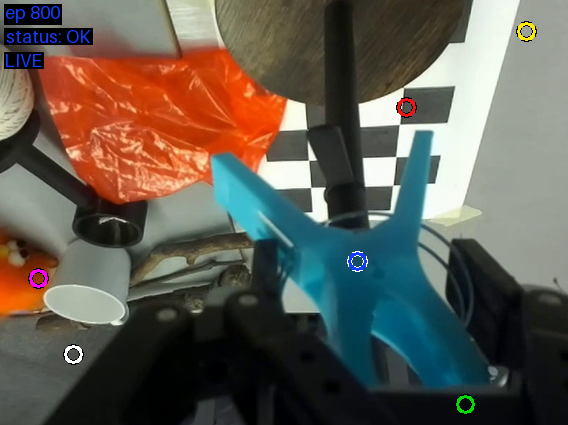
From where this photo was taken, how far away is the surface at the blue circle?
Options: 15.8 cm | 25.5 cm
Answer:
15.8 cm
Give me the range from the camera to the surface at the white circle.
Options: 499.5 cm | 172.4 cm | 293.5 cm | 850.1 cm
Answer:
293.5 cm
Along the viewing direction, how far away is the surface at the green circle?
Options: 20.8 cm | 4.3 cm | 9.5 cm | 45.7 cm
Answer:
9.5 cm
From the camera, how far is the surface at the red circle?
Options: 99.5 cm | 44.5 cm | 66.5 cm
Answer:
44.5 cm
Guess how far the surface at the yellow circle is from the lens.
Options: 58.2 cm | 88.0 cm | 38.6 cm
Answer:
38.6 cm
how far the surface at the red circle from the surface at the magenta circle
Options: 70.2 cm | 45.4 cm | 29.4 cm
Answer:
45.4 cm
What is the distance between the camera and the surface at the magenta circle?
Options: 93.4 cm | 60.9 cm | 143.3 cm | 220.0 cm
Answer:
60.9 cm
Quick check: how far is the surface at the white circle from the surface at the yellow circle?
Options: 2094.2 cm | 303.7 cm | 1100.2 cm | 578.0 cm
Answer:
303.7 cm
